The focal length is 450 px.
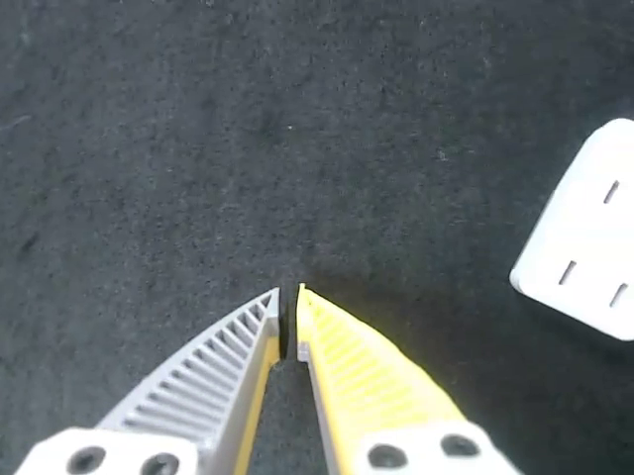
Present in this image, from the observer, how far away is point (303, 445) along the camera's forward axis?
131 mm

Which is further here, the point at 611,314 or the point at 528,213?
the point at 528,213

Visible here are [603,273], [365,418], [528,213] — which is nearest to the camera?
[365,418]

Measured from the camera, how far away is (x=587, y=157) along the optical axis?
0.366ft

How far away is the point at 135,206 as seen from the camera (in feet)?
0.46

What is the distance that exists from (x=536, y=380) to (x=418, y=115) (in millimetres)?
83

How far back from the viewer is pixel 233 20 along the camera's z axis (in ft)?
0.47

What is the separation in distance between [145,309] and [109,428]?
0.06m

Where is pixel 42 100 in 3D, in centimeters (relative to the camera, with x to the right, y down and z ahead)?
(-8.6, -4.3, 14.7)

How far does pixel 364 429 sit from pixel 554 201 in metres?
0.08

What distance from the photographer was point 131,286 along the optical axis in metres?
0.14

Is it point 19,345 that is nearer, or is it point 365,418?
point 365,418

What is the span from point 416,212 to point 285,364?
0.06 meters

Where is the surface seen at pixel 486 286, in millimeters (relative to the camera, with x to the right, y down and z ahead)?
(52, 16, 130)

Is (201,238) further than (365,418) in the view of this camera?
Yes

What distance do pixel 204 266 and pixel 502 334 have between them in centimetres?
8.9

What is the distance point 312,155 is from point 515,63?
6.6cm

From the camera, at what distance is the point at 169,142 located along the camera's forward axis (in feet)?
0.47

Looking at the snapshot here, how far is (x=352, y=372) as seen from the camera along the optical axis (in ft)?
0.30

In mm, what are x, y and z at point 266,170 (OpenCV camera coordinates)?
(-12, -19, 138)

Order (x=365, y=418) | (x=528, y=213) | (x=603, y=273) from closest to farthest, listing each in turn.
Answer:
(x=365, y=418), (x=603, y=273), (x=528, y=213)

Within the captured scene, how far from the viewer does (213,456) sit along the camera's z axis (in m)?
0.07

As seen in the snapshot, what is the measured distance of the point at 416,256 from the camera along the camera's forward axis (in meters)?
0.13
